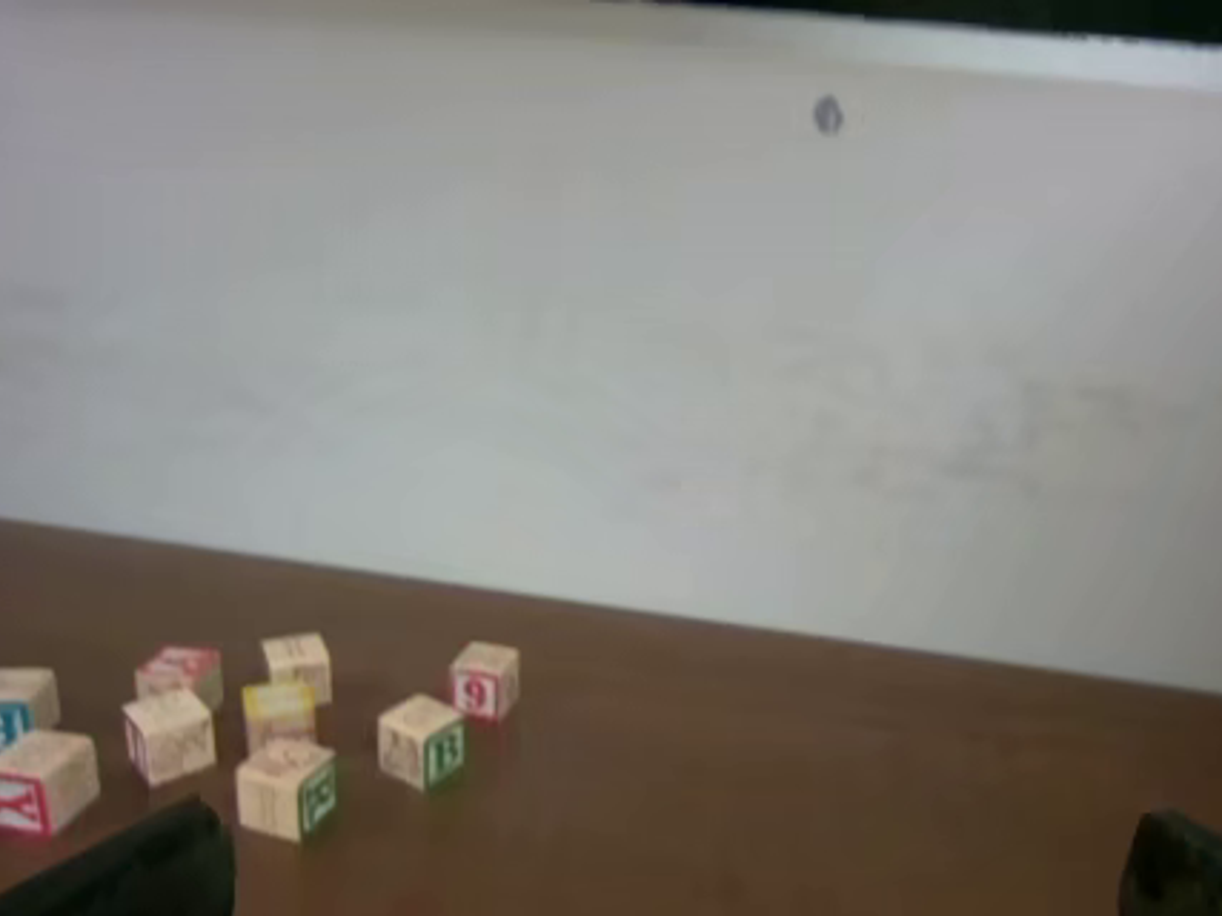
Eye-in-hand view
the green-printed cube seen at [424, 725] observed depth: 44.5 centimeters.
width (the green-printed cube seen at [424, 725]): 4.1 centimeters.
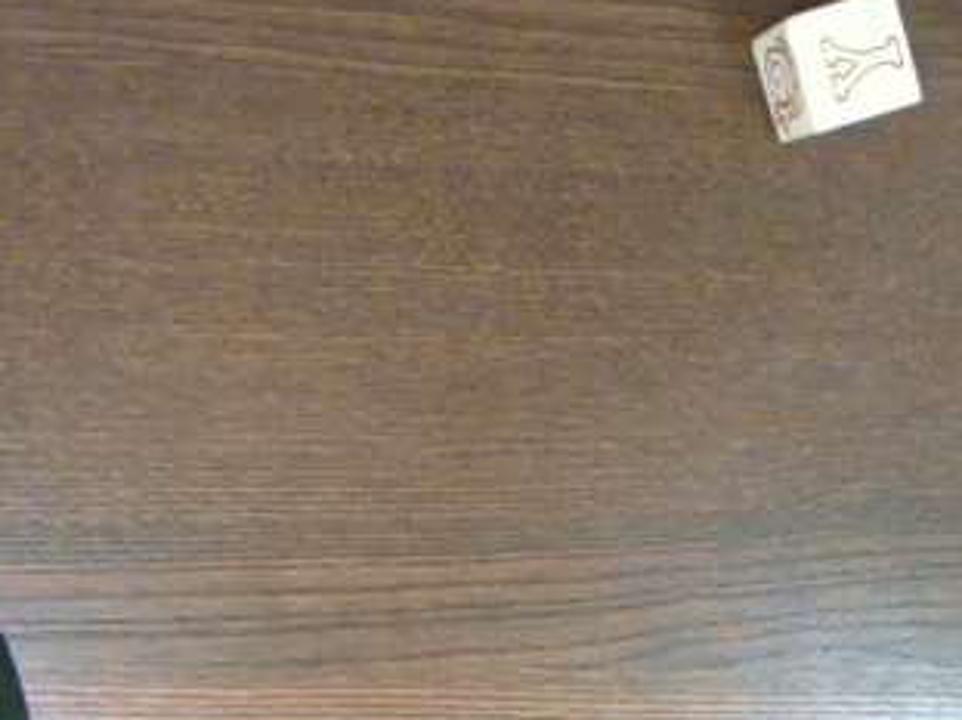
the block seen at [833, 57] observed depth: 25.7 centimeters.
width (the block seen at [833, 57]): 3.7 centimeters.
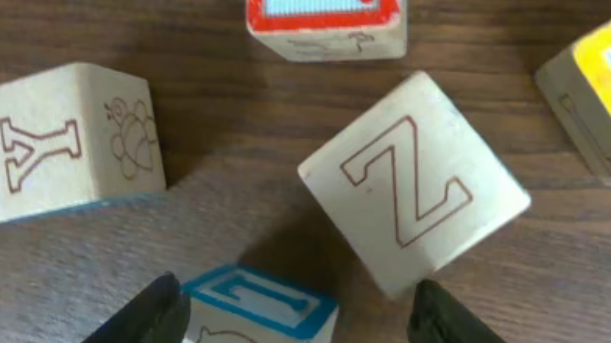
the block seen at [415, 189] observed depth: 9.0 centimeters.
